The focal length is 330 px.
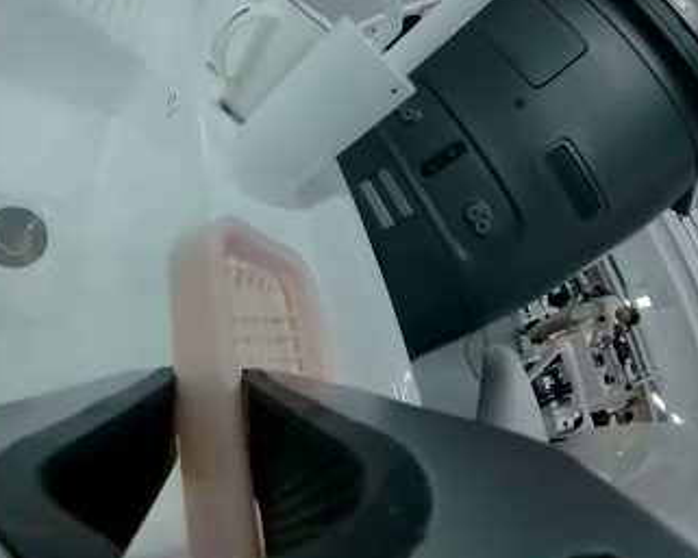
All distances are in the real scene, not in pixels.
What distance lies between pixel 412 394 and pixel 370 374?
3.1 centimetres

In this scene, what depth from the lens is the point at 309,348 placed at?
159 mm

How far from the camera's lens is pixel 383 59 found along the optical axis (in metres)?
0.141

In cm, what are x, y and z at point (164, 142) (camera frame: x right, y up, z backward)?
(-13.8, 10.6, -21.0)

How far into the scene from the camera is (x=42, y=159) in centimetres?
19.7

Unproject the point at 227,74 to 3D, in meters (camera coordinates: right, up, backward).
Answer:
(-0.079, 0.148, -0.197)

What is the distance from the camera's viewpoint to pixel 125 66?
234 mm

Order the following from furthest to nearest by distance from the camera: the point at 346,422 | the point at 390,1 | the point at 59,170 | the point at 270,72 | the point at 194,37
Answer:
the point at 194,37, the point at 59,170, the point at 270,72, the point at 390,1, the point at 346,422

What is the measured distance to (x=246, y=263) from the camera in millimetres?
129

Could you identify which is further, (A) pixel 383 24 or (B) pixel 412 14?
(B) pixel 412 14

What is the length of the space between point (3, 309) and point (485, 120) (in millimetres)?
674

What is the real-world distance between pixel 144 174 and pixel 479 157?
1.681 ft

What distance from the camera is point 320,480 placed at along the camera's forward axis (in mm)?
77

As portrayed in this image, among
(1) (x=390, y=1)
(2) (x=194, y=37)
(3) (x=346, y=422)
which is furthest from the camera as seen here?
(2) (x=194, y=37)

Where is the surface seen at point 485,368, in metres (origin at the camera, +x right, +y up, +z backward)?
(0.352, -0.227, -0.886)

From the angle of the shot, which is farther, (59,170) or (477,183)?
(477,183)

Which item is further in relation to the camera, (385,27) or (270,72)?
(270,72)

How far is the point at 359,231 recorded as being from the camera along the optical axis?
235 mm

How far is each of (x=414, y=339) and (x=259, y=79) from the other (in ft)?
1.884

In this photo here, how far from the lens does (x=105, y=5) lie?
0.668 feet

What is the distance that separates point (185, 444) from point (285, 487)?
0.037 m

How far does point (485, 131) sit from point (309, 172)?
0.457m

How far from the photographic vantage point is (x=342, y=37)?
0.456 ft
